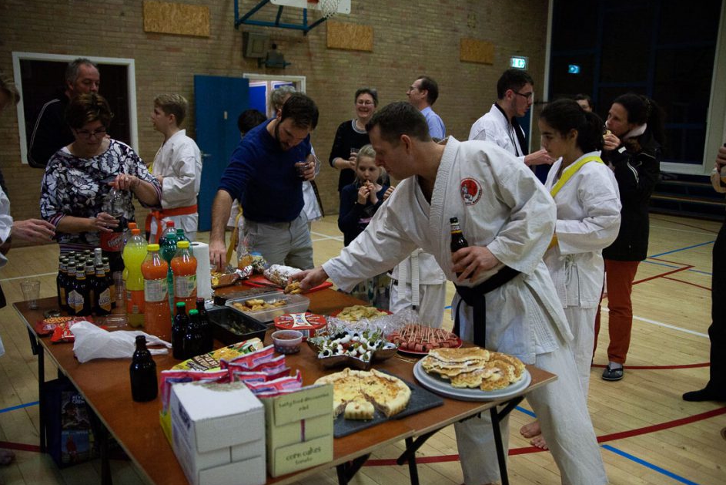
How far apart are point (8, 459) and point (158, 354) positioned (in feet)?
4.74

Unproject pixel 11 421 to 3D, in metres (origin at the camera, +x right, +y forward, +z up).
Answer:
(-1.96, 3.26, -1.00)

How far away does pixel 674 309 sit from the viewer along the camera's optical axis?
5.45m

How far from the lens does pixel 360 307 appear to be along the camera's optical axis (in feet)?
8.33

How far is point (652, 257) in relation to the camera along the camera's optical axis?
7746 millimetres

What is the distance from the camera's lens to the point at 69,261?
2.47 metres

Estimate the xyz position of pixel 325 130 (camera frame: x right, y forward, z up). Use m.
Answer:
(-0.67, 10.40, 1.99)

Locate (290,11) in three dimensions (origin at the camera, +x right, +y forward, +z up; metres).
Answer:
(-1.19, 9.67, 3.82)

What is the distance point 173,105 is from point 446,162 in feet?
8.95

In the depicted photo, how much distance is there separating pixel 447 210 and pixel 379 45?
30.5ft

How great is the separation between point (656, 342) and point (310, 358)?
3582 mm

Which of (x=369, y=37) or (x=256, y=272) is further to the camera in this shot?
(x=369, y=37)

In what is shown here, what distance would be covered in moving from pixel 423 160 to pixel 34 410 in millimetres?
2761

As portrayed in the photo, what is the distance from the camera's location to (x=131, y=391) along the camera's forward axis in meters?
1.78

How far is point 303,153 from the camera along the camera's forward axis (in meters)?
3.56

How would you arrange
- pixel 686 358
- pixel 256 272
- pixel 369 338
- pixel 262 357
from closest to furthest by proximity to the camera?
1. pixel 262 357
2. pixel 369 338
3. pixel 256 272
4. pixel 686 358

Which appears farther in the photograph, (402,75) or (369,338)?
(402,75)

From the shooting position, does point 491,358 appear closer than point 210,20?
Yes

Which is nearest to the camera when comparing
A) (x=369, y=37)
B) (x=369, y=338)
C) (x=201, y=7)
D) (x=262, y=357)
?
(x=262, y=357)

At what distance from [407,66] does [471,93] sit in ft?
6.19

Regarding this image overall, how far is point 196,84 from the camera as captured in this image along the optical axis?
8.74 m

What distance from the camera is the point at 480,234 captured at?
85.7 inches

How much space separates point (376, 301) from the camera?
11.6ft
